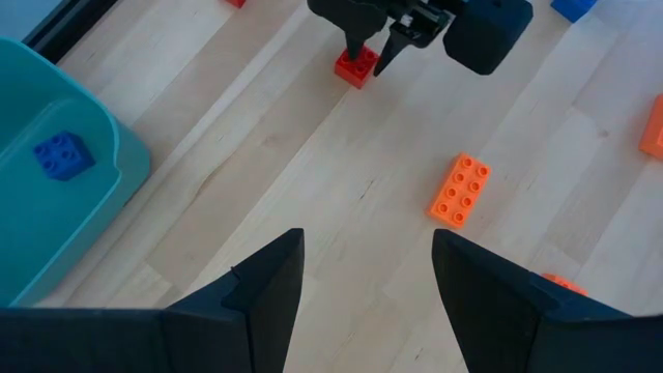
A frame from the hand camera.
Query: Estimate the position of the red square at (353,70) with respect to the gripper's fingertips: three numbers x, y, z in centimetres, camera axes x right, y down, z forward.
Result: [0.8, -13.2, 20.9]
